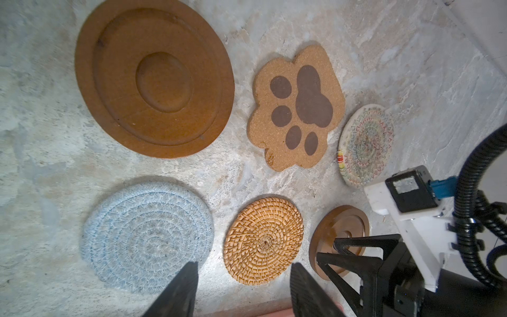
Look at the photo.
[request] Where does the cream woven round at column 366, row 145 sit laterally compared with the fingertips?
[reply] Roughly 170 mm right.
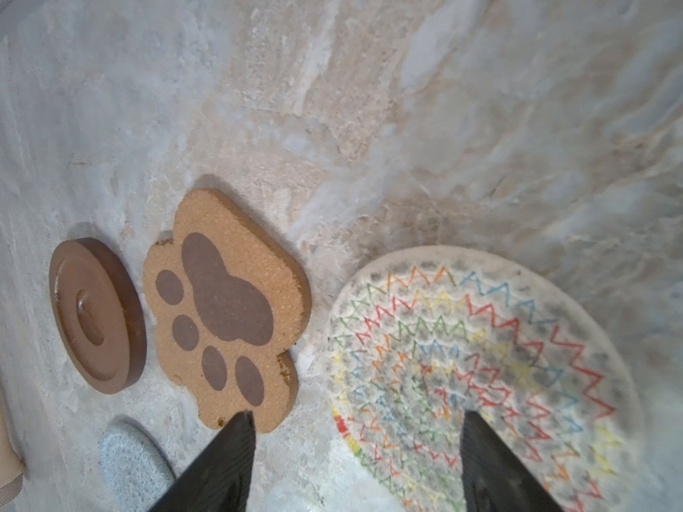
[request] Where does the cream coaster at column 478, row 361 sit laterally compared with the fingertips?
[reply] Roughly 44 mm right.
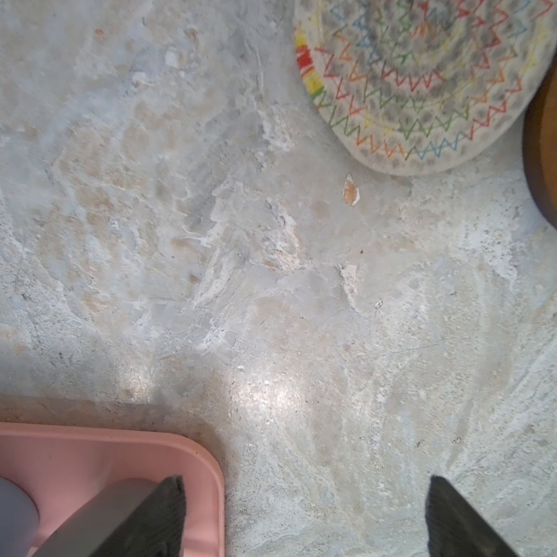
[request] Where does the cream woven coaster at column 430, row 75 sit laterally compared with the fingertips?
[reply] Roughly 59 mm right.
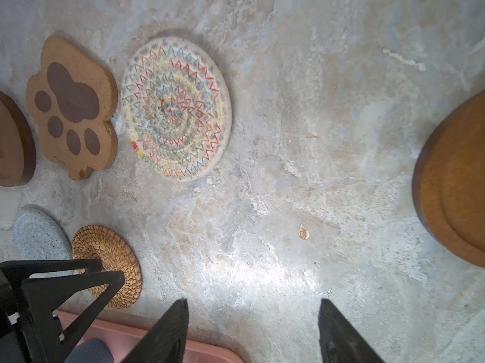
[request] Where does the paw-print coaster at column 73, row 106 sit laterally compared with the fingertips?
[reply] Roughly 171 mm left.
